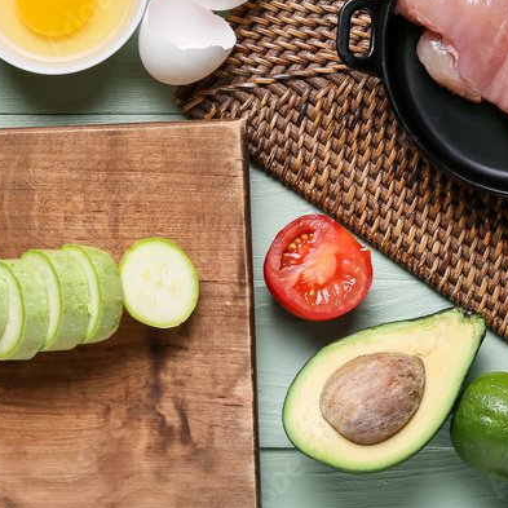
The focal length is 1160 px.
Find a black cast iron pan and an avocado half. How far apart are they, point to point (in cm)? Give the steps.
Black cast iron pan: at (487, 127), depth ≈ 57.9 cm
Avocado half: at (396, 336), depth ≈ 55.9 cm
Offset in the image plane ≈ 11.4 cm
Depth offset = 57.9 - 55.9 = 2.0 cm
Distance = √(offset in the image plane² + depth offset²) = √(11.4² + 2.0²) = 11.6 cm
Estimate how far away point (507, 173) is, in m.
0.574
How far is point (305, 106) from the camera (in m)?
0.588
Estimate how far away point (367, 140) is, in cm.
58.8
